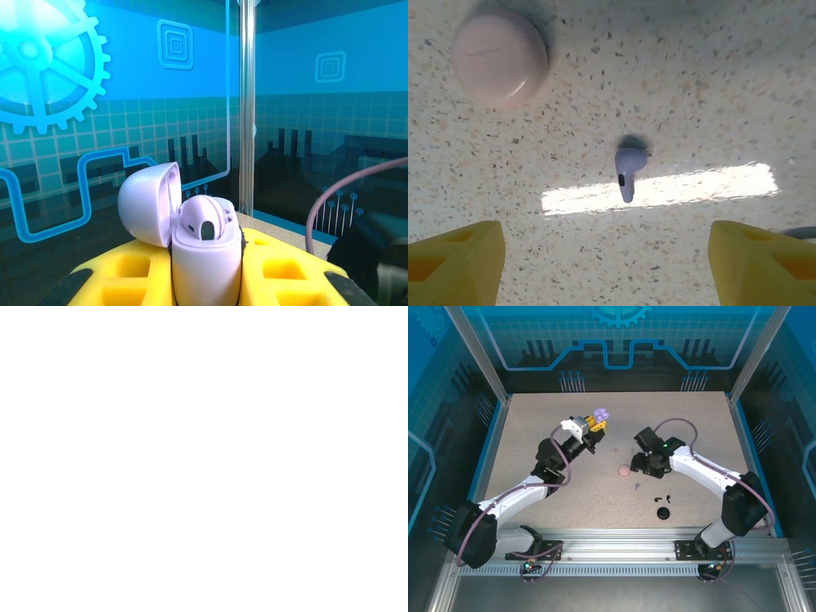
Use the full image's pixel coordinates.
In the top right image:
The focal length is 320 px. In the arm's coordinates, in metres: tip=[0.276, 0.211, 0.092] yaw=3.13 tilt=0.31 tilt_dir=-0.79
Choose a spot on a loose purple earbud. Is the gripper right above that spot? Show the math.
Loose purple earbud: pixel (626, 168)
Spot straight below the gripper: (637, 151)
Error right in the image ≈ -0.005 m
Error up in the image ≈ -0.009 m
Image right, in the arm's axes = (cos(yaw), sin(yaw)) = (cos(3.13), sin(3.13)) = (-1.000, 0.012)
Image up, in the arm's axes = (-sin(yaw), cos(yaw)) = (-0.012, -1.000)
Move = error right · image right + error up · image up = -0.005 · (-1.000, 0.012) + (-0.009) · (-0.012, -1.000) = (0.005, 0.009) m
New position = tip + move = (0.276, 0.211) + (0.005, 0.009) = (0.281, 0.220) m
Length of the move = √(0.005² + 0.009²) = 0.010 m
Lined up (within 0.02 m)? 0.010 < 0.02, so yes
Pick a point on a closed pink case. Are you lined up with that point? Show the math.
Closed pink case: pixel (500, 57)
Spot straight below the gripper: (637, 151)
Error right in the image ≈ -0.064 m
Error up in the image ≈ 0.047 m
Image right, in the arm's axes = (cos(yaw), sin(yaw)) = (cos(3.13), sin(3.13)) = (-1.000, 0.012)
Image up, in the arm's axes = (-sin(yaw), cos(yaw)) = (-0.012, -1.000)
Move = error right · image right + error up · image up = -0.064 · (-1.000, 0.012) + 0.047 · (-0.012, -1.000) = (0.063, -0.048) m
New position = tip + move = (0.276, 0.211) + (0.063, -0.048) = (0.339, 0.163) m
Length of the move = √(0.063² + (-0.048)²) = 0.079 m
Lined up (within 0.02 m)? 0.079 ≥ 0.02, so no
